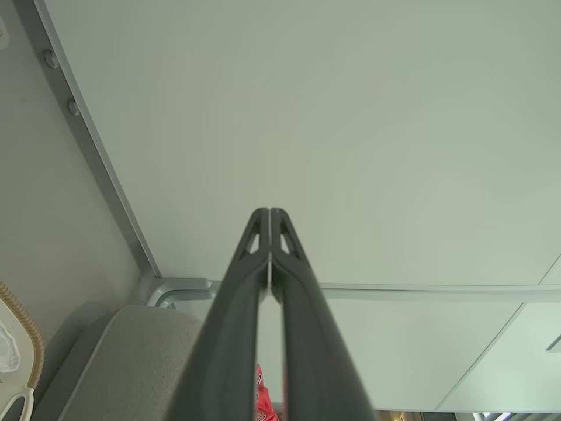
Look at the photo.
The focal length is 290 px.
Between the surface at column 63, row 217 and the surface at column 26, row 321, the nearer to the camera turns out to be the surface at column 26, row 321.
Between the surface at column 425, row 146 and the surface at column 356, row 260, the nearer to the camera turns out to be the surface at column 425, row 146.
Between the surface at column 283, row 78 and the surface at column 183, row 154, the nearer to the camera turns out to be the surface at column 283, row 78.
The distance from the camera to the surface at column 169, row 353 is 0.559 metres.
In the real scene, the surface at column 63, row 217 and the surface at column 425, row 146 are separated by 0.779 metres, point to point.
